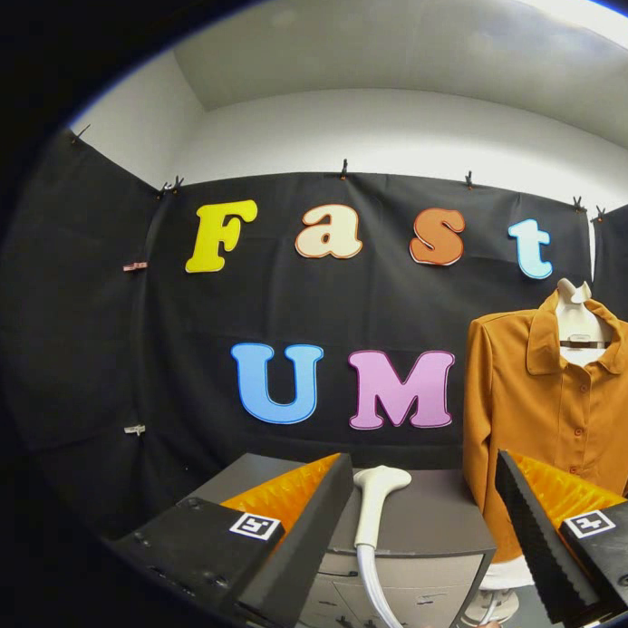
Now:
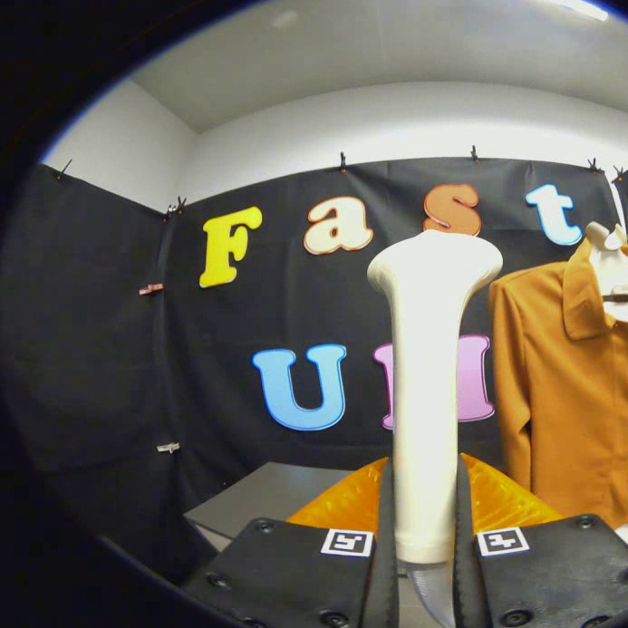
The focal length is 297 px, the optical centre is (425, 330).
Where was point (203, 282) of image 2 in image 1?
[189, 267]
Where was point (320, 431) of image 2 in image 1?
[289, 425]
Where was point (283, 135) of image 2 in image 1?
[291, 129]
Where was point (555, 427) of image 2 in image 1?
[509, 441]
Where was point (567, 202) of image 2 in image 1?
[545, 238]
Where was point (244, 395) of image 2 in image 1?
[217, 384]
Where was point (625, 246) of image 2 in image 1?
[588, 300]
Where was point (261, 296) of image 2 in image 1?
[246, 289]
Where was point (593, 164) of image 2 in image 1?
[577, 202]
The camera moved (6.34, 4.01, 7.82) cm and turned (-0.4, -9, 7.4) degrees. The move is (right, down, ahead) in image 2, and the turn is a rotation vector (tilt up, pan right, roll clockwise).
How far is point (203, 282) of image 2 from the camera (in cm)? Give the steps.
Match in image 1: (189, 267)
Lens distortion: too large to triangulate
Depth ≈ 80.9 cm
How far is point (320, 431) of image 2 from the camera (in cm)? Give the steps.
Match in image 1: (289, 425)
Lens distortion: too large to triangulate
Depth ≈ 84.5 cm
